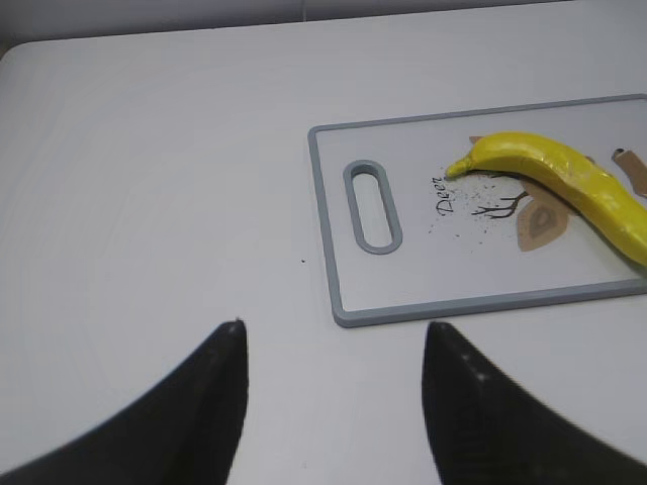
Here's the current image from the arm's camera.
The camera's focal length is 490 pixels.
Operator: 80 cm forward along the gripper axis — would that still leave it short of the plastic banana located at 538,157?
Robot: nope
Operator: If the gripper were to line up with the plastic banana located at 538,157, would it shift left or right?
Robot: right
